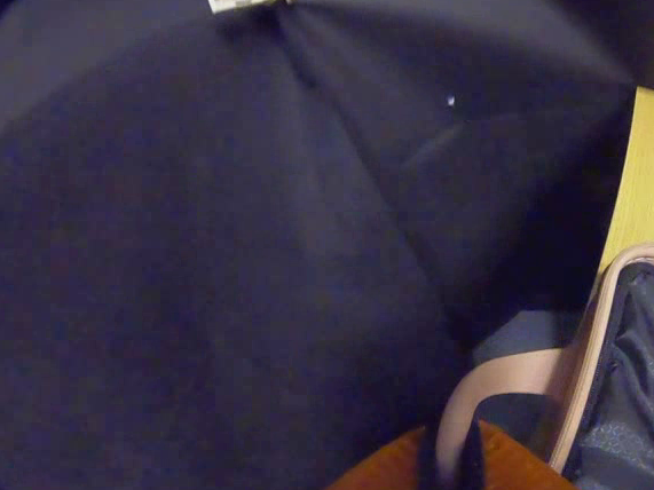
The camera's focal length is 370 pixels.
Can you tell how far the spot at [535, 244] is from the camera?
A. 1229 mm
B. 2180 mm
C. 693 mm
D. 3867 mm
C. 693 mm
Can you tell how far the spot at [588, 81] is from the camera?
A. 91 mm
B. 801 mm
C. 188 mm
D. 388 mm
D. 388 mm
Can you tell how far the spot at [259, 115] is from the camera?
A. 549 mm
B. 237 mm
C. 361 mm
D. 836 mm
C. 361 mm
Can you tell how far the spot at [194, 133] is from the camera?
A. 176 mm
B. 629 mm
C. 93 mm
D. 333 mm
D. 333 mm
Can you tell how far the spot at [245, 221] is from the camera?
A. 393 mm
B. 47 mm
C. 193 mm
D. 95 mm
A. 393 mm
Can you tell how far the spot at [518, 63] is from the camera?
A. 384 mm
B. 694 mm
A. 384 mm
